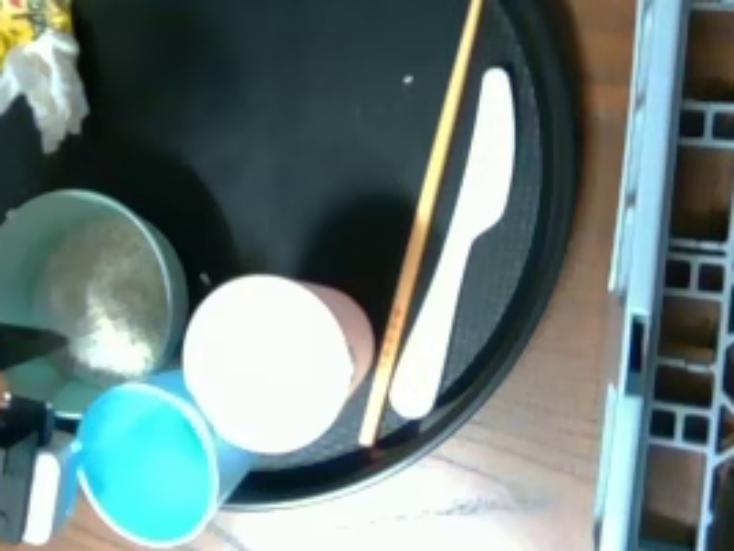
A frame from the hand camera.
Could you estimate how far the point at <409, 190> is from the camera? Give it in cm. 45.4 centimeters.
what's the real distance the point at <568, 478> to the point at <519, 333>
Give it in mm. 76 millimeters.
